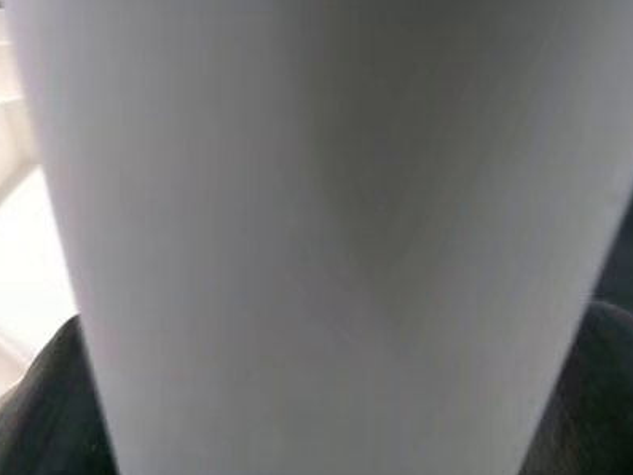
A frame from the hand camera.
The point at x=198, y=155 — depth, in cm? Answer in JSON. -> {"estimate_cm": 4.7}
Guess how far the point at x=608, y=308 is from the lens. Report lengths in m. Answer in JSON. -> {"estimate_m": 0.079}
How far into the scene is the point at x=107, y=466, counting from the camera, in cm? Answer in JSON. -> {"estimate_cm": 6.2}
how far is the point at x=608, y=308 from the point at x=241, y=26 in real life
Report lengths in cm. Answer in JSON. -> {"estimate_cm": 5.9}
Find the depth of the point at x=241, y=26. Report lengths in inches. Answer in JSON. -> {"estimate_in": 1.7}
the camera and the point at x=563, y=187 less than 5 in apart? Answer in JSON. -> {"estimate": true}
